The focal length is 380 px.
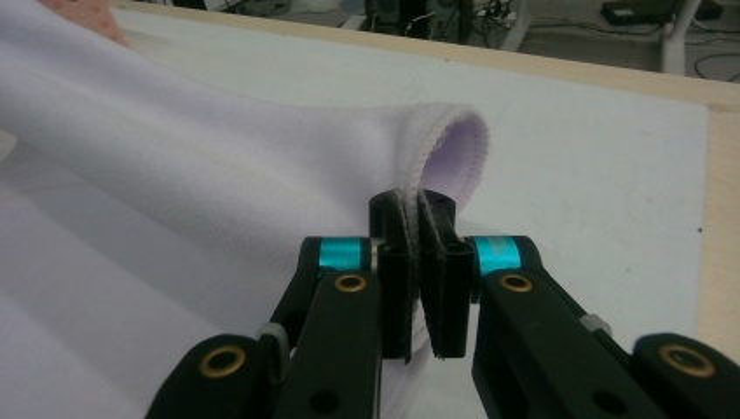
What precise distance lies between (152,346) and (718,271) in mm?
287

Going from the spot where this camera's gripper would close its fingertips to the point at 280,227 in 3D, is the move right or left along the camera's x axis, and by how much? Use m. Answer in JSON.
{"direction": "left", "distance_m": 0.043}

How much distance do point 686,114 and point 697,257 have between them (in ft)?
0.426

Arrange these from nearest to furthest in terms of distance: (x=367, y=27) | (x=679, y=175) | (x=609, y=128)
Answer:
(x=679, y=175) < (x=609, y=128) < (x=367, y=27)

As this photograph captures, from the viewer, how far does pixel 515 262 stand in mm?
79

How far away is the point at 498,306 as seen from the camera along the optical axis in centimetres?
6.4

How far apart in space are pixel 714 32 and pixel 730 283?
202.3cm

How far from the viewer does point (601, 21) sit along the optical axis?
175.3 centimetres

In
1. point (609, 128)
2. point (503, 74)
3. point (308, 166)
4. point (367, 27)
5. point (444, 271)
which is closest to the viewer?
point (444, 271)

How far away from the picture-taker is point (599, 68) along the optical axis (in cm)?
34.5

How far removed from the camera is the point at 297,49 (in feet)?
1.312

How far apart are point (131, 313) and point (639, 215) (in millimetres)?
277

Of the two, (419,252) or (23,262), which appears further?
(23,262)

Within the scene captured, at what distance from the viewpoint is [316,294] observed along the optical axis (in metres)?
0.067

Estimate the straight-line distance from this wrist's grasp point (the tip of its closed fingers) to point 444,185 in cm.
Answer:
5.4

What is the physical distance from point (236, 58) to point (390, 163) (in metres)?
0.344

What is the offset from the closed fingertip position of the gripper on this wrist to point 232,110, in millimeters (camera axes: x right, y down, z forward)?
(-72, -52, 63)

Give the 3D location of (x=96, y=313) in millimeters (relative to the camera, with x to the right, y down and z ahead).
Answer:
(-145, 56, 200)

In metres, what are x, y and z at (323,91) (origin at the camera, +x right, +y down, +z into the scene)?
(-0.040, -0.103, 0.333)

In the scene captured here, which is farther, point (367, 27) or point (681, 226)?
point (367, 27)

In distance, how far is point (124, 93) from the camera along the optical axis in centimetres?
19.6

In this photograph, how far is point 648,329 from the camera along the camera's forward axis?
16.4cm

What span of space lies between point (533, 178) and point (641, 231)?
0.063 metres

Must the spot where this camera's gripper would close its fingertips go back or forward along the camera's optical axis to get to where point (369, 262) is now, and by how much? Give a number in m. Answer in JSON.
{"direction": "back", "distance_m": 0.031}

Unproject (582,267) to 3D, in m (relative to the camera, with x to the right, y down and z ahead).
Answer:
(0.106, 0.029, 0.188)

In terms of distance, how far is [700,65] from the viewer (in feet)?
4.662

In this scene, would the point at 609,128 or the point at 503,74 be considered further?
the point at 503,74
